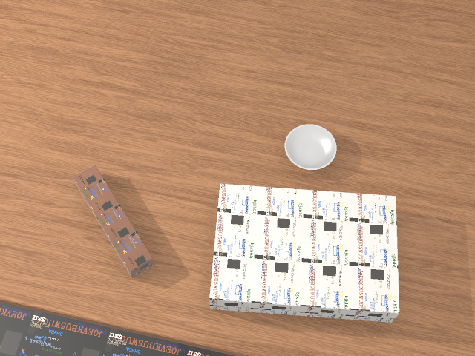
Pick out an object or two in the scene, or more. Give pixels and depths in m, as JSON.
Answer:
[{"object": "bowl", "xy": [310, 147], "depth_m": 1.253}]

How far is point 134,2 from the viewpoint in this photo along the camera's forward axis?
139.9 cm

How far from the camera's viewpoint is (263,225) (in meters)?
1.123

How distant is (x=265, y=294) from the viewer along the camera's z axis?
1073 millimetres

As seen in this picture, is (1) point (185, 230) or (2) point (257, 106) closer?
(1) point (185, 230)

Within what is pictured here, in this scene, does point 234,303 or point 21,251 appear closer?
point 234,303

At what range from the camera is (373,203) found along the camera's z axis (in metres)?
1.142

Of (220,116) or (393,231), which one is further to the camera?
(220,116)

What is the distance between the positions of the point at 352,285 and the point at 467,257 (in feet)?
0.764

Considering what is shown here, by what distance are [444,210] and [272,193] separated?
315mm

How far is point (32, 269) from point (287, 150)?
1.613ft

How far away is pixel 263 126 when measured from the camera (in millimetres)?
1276

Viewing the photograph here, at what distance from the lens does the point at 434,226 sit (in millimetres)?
1192

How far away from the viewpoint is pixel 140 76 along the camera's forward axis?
4.332 feet

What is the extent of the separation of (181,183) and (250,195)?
5.75 inches

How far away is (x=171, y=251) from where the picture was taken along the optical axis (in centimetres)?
116.6

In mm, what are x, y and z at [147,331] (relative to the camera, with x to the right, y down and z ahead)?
(-148, 252, 1107)

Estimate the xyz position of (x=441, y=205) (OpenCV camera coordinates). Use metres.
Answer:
(0.366, 0.048, 1.210)
